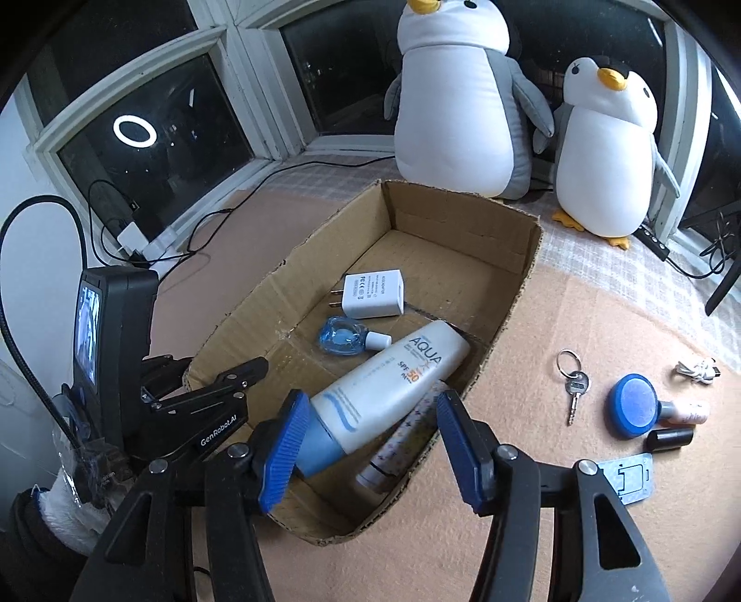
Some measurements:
Prompt: Quick one: depth of the white plug adapter near (371, 293)? Reply in plain English.
Response: Along the camera's viewing axis, the white plug adapter near (371, 293) is 22.7 cm out.

Prompt: I'm about to grab the white plug adapter near (371, 293). How wide is it? Reply in plain English.
Response: The white plug adapter near (371, 293) is approximately 5.0 cm in width.

